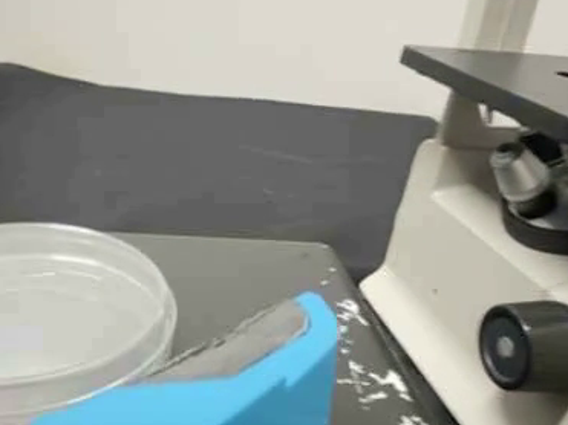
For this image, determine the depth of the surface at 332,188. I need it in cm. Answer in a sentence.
The z-distance from the camera to the surface at 332,188 is 72.8 centimetres.
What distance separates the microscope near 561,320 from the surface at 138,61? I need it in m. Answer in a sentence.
The surface at 138,61 lies at a distance from the microscope near 561,320 of about 0.842 metres.
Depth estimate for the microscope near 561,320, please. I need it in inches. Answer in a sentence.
The microscope near 561,320 lies at roughly 12.5 inches from the camera.
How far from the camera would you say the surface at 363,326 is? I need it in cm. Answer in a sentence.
The camera sees the surface at 363,326 at a depth of 22.9 centimetres.
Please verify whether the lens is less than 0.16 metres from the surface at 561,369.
No
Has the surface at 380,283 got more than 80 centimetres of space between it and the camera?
No
